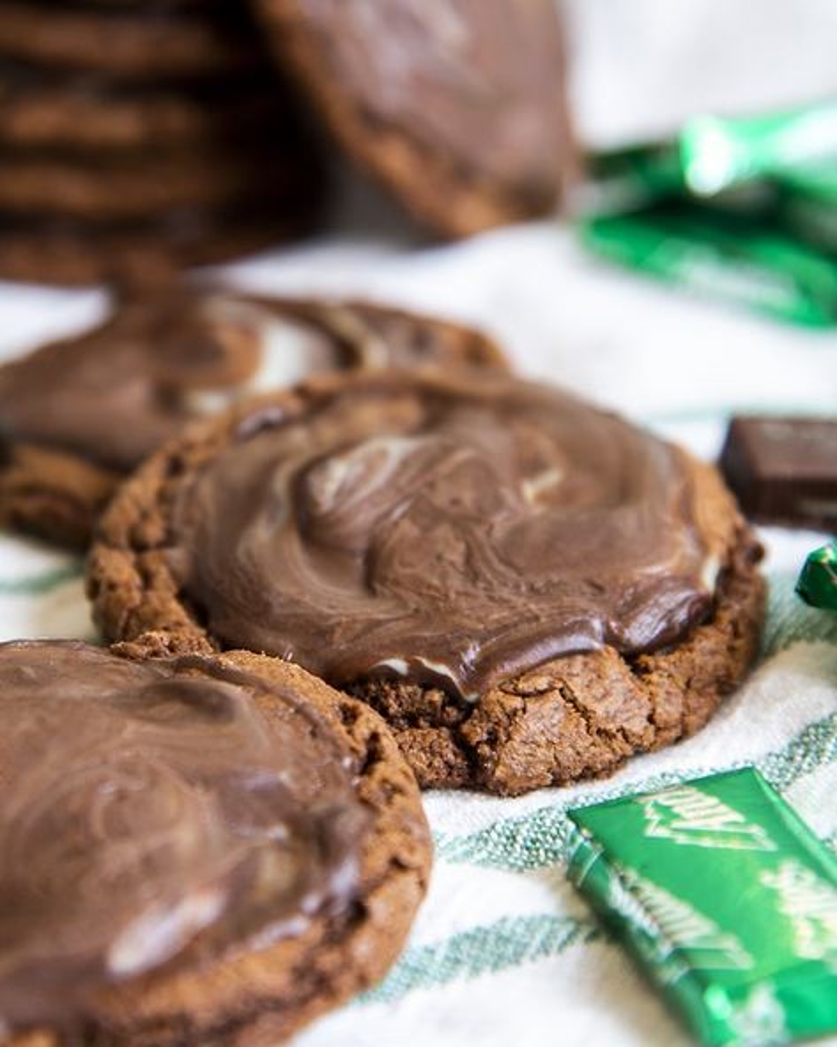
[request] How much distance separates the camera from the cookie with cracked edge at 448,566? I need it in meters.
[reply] It's roughly 0.254 m from the lens.
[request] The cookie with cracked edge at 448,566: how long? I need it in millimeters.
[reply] Around 73 mm, longest side.
